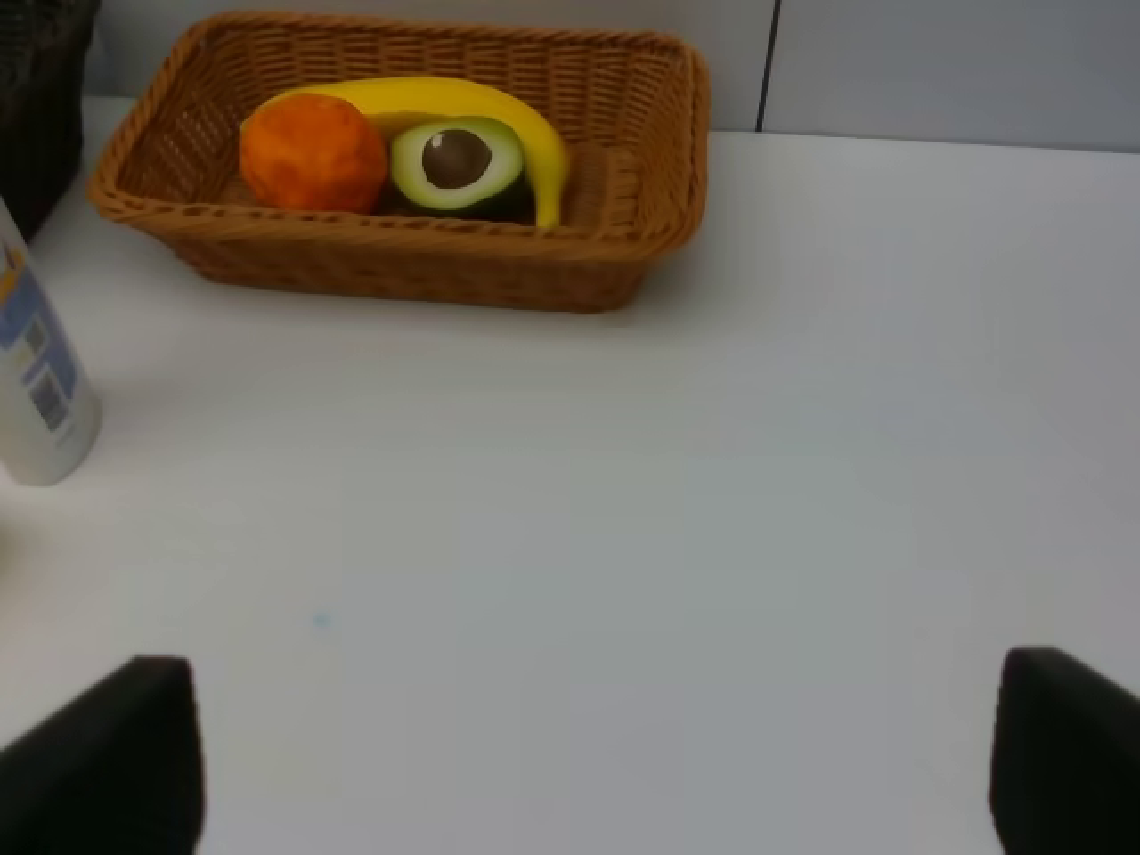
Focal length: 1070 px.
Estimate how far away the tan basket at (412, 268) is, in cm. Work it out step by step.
Actual size ~ 30.0 cm
Edges: (109, 144), (705, 177)
Apparent size = sqrt((705 - 109)**2 + (177 - 144)**2) = 597 px
Depth = focal length * actual size / apparent size = 1070 * 30.0 / 597 = 53.8 cm
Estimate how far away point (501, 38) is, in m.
0.618
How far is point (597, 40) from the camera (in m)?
0.614
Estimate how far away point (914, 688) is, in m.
0.416
